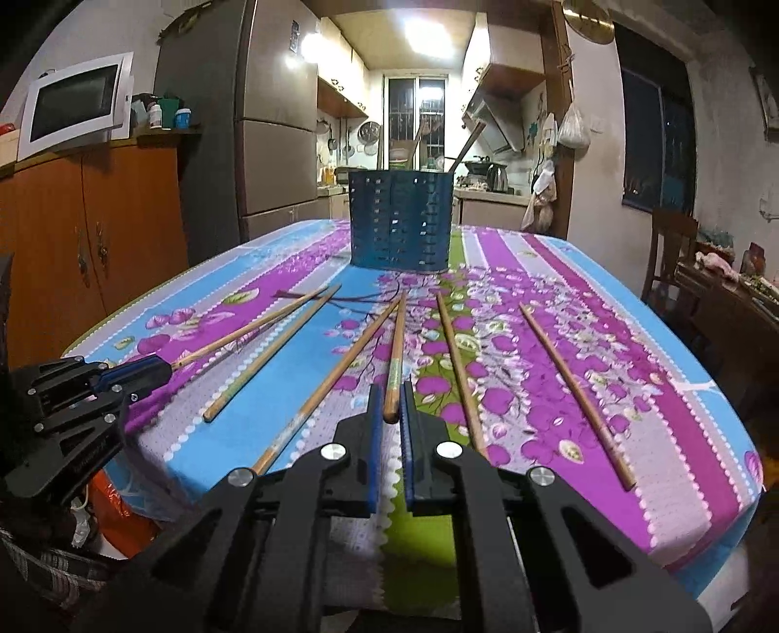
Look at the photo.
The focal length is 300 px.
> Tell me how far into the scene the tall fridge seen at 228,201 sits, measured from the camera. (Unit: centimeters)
86.9 cm
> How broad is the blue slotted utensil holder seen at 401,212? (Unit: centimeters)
13.9 cm
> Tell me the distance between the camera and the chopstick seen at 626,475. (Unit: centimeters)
11.3 cm
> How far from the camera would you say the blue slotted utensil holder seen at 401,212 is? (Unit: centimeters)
37.2 cm
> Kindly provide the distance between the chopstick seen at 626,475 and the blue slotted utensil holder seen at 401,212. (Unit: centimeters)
36.7 cm
